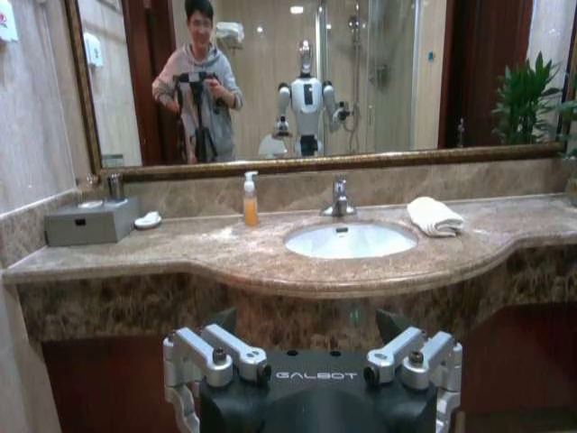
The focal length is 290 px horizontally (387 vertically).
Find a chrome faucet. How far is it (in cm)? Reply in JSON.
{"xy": [340, 197], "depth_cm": 93.4}
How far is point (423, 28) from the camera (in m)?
2.13
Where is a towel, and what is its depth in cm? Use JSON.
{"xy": [434, 217], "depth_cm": 78.2}
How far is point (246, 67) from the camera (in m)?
2.76
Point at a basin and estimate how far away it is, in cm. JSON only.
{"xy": [350, 241], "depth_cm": 85.6}
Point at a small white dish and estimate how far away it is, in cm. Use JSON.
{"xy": [148, 219], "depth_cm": 96.1}
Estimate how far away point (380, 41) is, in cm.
272.3
